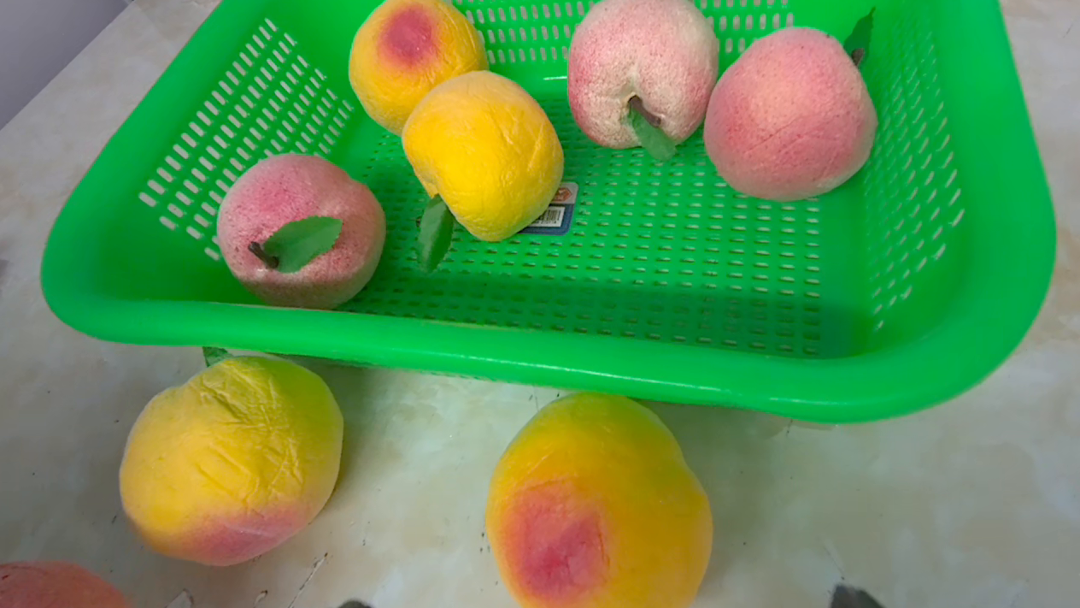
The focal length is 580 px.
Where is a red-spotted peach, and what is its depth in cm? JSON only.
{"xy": [788, 115], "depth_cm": 24.5}
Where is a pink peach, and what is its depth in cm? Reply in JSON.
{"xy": [287, 189], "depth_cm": 27.0}
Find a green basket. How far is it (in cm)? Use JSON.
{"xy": [839, 307], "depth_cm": 26.2}
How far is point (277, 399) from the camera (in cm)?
22.7
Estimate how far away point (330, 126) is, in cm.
36.7
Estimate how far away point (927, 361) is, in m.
0.152
